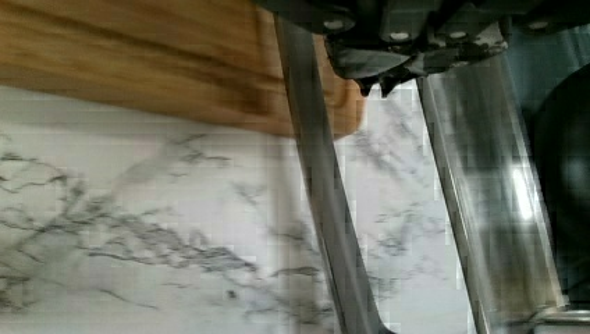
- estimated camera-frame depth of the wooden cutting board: 8 inches
